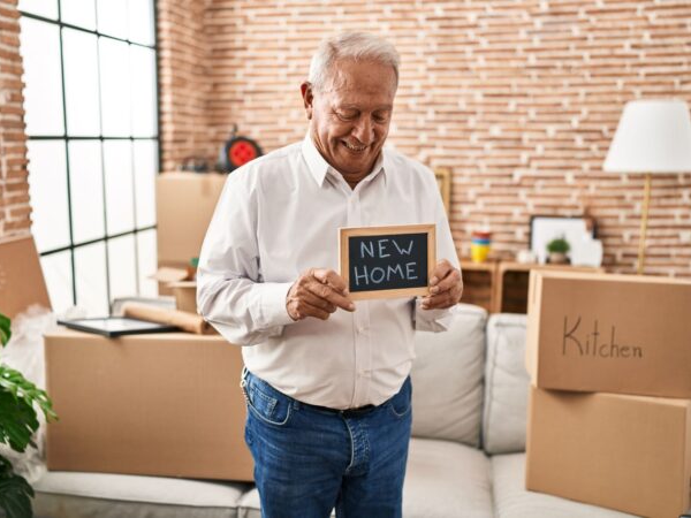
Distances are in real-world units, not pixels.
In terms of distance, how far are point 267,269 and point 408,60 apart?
146 inches

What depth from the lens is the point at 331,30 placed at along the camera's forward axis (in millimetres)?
4921

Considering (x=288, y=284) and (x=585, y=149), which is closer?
(x=288, y=284)

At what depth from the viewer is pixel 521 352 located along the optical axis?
2.42 metres

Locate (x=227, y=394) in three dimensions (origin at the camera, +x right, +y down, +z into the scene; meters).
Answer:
(-0.34, 0.39, 2.14)

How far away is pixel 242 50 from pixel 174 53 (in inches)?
23.7

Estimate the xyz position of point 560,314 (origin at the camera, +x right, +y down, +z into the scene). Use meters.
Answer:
(0.57, 0.15, 1.98)

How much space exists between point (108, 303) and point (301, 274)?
2.90 metres

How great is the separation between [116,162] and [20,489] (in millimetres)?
2478

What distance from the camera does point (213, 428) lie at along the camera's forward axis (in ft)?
7.08

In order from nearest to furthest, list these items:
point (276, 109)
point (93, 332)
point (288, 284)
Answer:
point (288, 284)
point (93, 332)
point (276, 109)

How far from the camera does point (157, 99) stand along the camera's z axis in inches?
181

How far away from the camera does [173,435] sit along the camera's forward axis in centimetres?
217

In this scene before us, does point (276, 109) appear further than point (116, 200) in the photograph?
Yes

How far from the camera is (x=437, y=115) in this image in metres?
4.91

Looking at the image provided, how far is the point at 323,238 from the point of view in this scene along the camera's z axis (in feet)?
4.82

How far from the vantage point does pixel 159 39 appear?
14.9 ft

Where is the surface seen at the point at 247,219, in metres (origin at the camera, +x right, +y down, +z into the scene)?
(-0.19, -0.08, 1.44)

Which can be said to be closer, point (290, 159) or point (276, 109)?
point (290, 159)

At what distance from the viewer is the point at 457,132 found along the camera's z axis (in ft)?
16.1

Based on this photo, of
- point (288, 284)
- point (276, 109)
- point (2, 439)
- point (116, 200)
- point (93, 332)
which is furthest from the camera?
point (276, 109)

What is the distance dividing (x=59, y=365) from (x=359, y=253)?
1221 mm

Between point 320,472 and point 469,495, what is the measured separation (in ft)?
2.57
